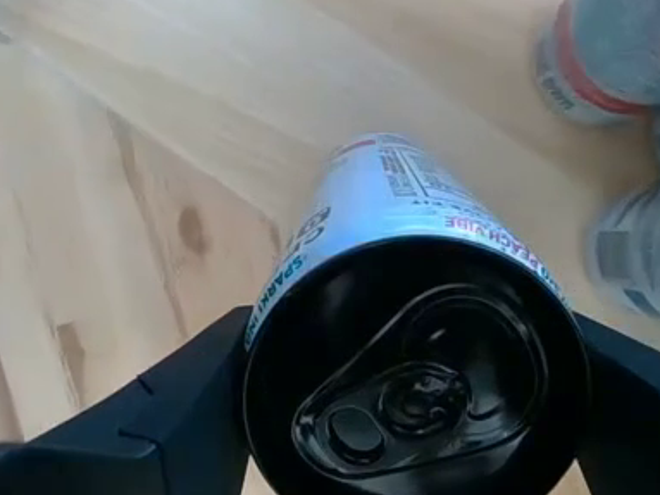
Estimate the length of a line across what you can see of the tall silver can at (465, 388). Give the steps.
True span: about 5.6 cm
Endpoints: (267, 283), (576, 447)
Apparent span = sqrt((576 - 267)^2 + (447 - 283)^2) = 350 px
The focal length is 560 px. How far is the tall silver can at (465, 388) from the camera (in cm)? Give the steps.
Distance = focal length * true span / apparent span = 560 * 5.6 / 350 = 9.0 cm
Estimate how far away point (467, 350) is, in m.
0.085
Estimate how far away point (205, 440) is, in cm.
7.3
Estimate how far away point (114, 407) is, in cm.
6.6
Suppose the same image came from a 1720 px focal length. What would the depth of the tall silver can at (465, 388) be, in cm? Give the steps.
Distance = focal length * true span / apparent span = 1720 * 5.6 / 350 = 27.5 cm
